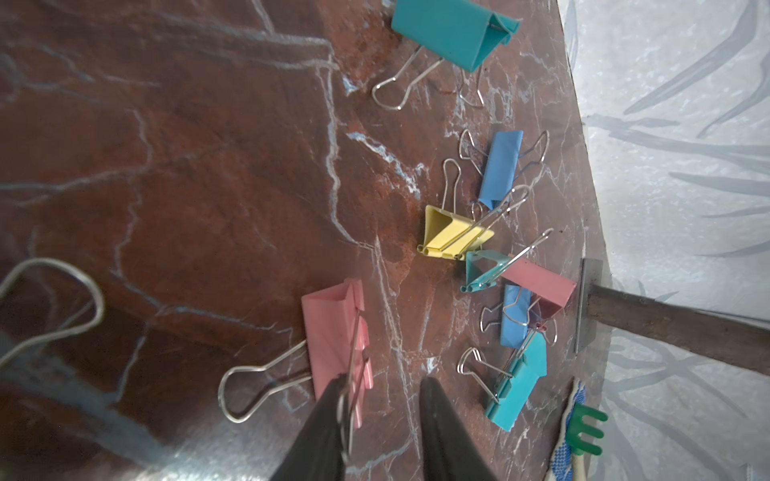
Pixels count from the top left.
### If the gripper moves right, does it get farther from the pink clip at 554,287? Return JSON.
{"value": false}

### In the image, should the pink clip at 554,287 move up or down to reach the teal clip at 527,368? Return JSON.
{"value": "down"}

### What's the sideways direction that gets the gripper in line with the teal clip at 527,368? Return JSON.
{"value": "right"}

